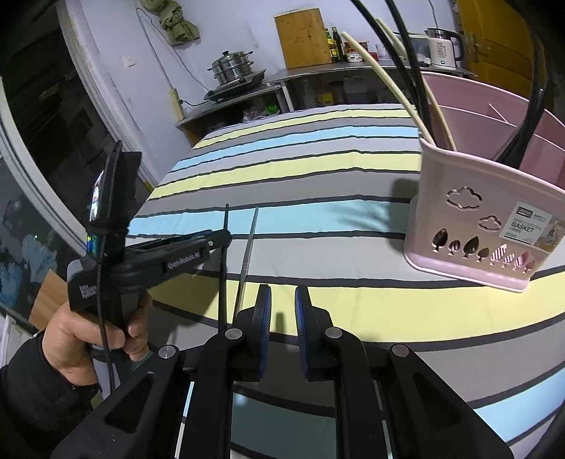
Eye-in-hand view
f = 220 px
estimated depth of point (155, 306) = 0.221 m.
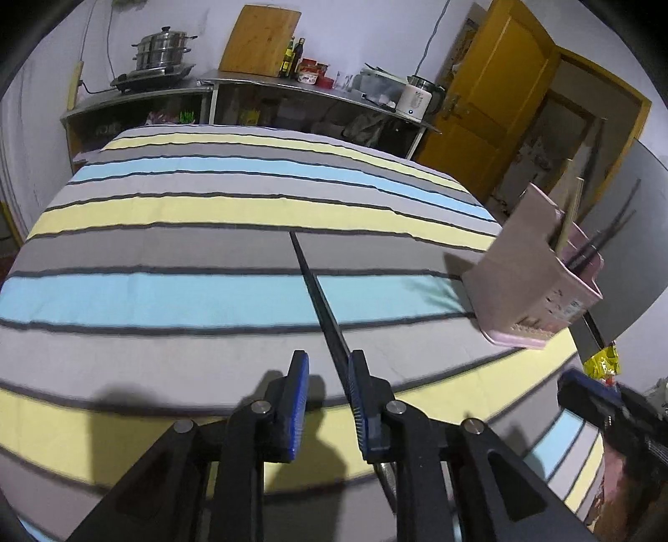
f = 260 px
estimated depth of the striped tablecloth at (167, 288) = 0.155 m.
